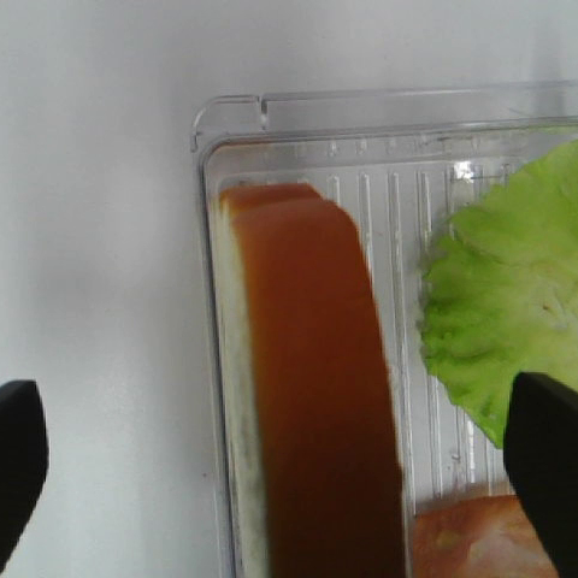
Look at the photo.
[request] Which way, leftward or rightward in the camera's view, must the bread slice at x=308, y=414 be slid to knock into the lettuce at x=544, y=277?
[reply] rightward
[request] To set a block down between the lettuce at x=544, y=277 and the bread slice at x=308, y=414 in the image, which side of the lettuce at x=544, y=277 should it go on, left or right?
[reply] left
